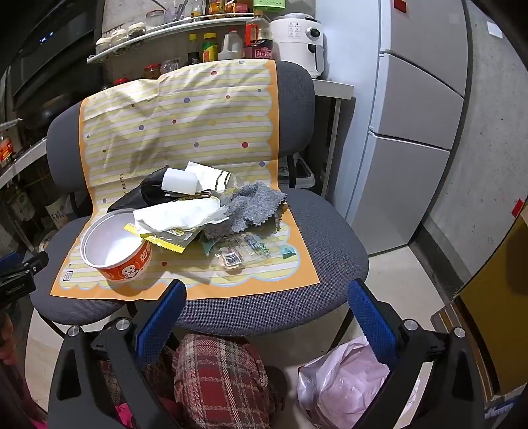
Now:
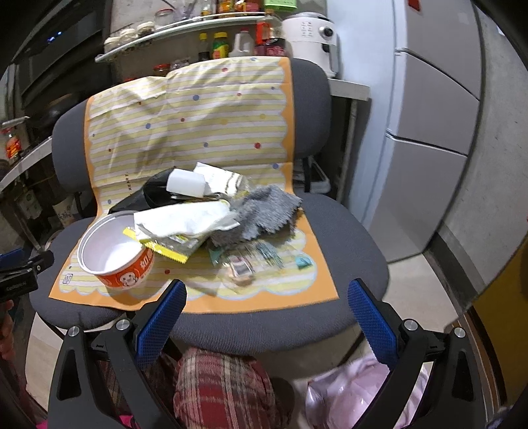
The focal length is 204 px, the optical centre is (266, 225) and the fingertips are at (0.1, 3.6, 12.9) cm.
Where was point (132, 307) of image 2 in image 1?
[132, 298]
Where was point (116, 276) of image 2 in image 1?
[118, 269]
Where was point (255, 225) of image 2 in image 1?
[243, 219]
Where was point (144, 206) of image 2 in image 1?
[142, 203]
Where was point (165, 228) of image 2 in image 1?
[163, 223]
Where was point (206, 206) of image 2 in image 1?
[198, 202]
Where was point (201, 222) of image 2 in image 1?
[194, 217]
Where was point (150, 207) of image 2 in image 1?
[147, 204]
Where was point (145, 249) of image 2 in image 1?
[144, 243]
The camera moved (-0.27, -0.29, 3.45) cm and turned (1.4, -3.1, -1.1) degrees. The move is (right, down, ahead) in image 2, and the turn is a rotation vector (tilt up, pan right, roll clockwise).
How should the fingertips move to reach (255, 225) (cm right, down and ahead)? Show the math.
In image 1: (243, 219)
Lens distortion: small
Corrected for the turn = (243, 219) rotated by (-1.4, 3.1, 1.1) degrees = (254, 224)
Disparity in x = 254 − 255 = -1 px, too small to triangulate
Estimated depth ≈ 37.8 cm
Right of the camera ≈ -1.9 cm
Down from the camera ≈ 0.1 cm
Offset = (right, down, depth) − fingertips = (-1.9, 0.1, 37.8) − (0.1, 3.6, 12.9) = (-2.0, -3.5, 24.9) cm
Is that point where the fingertips would close? no
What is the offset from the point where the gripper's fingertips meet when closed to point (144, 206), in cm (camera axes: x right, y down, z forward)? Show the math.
In image 1: (142, 203)
Lens distortion: too large to triangulate
Estimated depth ≈ 29.2 cm
Right of the camera ≈ -20.0 cm
Down from the camera ≈ -3.2 cm
Offset = (right, down, depth) − fingertips = (-20.0, -3.2, 29.2) − (0.1, 3.6, 12.9) = (-20.1, -6.8, 16.3) cm
Is that point where the fingertips would close? no
